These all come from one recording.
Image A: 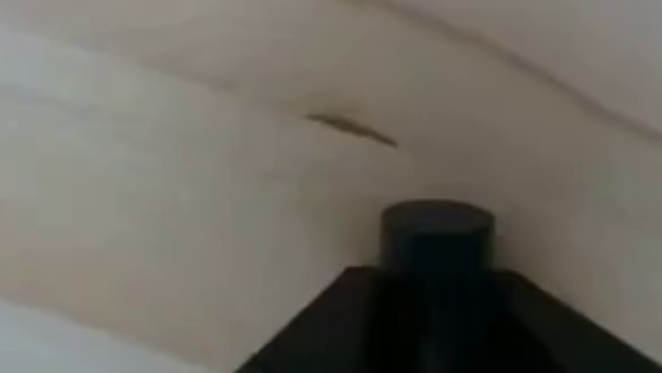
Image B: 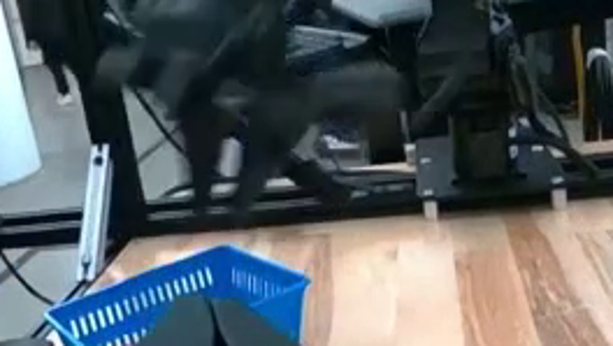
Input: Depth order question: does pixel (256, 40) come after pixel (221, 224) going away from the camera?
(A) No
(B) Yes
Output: (A)
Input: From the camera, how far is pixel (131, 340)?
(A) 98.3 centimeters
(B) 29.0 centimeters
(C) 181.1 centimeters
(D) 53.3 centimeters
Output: (D)
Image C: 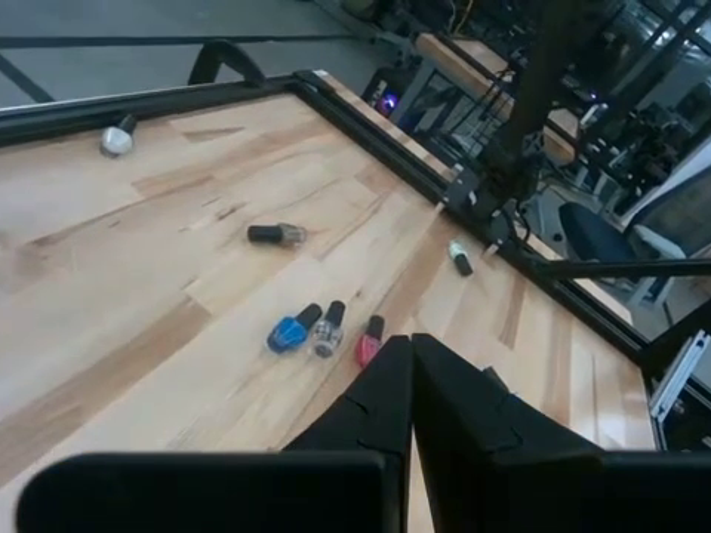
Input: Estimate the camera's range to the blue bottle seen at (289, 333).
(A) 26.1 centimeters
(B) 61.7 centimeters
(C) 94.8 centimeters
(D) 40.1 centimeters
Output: (D)
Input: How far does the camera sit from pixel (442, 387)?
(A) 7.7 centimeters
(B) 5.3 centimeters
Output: (A)
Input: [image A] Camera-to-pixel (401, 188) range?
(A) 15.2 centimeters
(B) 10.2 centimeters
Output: (B)
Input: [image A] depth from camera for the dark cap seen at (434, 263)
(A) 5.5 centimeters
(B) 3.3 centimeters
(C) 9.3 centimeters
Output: (C)
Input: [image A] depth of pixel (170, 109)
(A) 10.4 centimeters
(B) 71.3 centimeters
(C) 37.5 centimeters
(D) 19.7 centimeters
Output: (A)
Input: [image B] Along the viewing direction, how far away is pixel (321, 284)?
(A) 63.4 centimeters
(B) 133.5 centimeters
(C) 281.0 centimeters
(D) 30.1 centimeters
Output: (A)
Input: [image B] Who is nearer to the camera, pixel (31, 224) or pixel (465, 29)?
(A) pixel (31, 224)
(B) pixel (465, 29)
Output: (B)
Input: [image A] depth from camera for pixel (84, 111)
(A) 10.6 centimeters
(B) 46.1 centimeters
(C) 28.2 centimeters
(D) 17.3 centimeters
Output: (A)
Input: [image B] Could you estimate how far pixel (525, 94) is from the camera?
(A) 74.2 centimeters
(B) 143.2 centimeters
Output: (A)
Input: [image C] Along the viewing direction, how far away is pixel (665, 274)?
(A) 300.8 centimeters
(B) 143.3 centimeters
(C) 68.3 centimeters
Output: (C)
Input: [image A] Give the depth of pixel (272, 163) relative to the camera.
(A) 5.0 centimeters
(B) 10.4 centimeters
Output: (B)
